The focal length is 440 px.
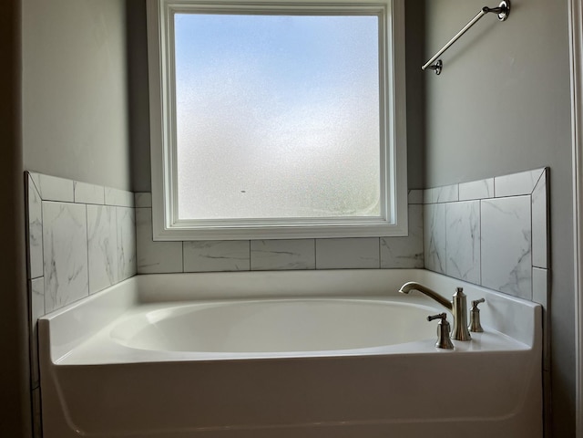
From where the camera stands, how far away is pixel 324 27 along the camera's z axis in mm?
2348

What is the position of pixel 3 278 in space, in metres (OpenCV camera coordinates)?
(-0.76, 0.16, 1.16)

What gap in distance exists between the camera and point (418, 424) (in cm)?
125

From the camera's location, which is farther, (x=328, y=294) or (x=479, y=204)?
(x=328, y=294)

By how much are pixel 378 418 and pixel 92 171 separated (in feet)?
4.36

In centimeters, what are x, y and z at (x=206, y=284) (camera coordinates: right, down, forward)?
(-43, 33, 221)

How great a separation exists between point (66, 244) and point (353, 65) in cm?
169

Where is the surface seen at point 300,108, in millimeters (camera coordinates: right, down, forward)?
(46, -591, 2340)

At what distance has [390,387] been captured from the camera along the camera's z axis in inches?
49.8

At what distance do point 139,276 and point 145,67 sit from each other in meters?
1.04

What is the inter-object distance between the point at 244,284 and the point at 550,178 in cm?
144

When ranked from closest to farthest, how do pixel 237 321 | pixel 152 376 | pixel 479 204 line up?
pixel 152 376 < pixel 479 204 < pixel 237 321

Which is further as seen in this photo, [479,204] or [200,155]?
[200,155]

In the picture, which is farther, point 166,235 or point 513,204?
point 166,235

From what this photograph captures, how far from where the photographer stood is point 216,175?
231 cm

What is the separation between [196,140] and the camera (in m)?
2.30

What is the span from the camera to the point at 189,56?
2299 mm

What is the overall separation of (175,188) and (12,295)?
118 cm

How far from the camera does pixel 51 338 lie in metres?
1.24

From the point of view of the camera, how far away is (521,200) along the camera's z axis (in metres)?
1.38

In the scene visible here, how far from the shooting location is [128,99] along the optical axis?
2.17 metres

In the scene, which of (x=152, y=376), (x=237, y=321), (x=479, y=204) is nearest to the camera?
(x=152, y=376)

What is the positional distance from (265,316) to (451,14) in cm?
160
